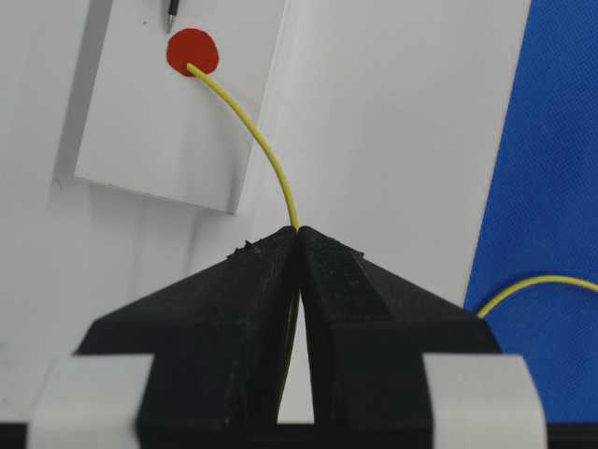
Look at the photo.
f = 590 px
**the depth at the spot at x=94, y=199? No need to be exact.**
Roughly 21cm.

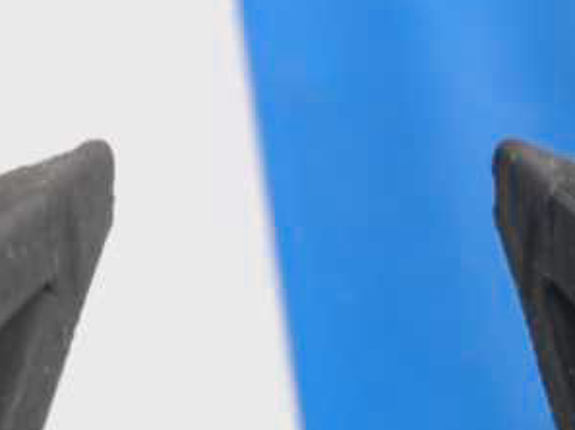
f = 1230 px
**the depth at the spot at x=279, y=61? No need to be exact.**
Roughly 36cm.

